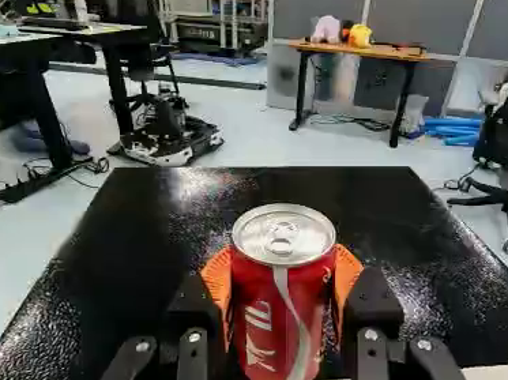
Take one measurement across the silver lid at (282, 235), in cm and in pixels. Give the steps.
Real size: about 5.3 cm
Edge pixels: (232, 235), (334, 235)
Apparent size = 334 - 232 = 102 px
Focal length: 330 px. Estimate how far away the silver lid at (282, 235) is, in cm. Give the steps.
Depth = focal length * real size / apparent size = 330 * 5.3 / 102 = 17.1 cm
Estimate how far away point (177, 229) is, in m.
0.368
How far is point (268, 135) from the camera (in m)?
2.766
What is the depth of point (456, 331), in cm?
27.6
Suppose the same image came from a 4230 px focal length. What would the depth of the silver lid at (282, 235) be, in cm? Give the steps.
Depth = focal length * real size / apparent size = 4230 * 5.3 / 102 = 219.8 cm
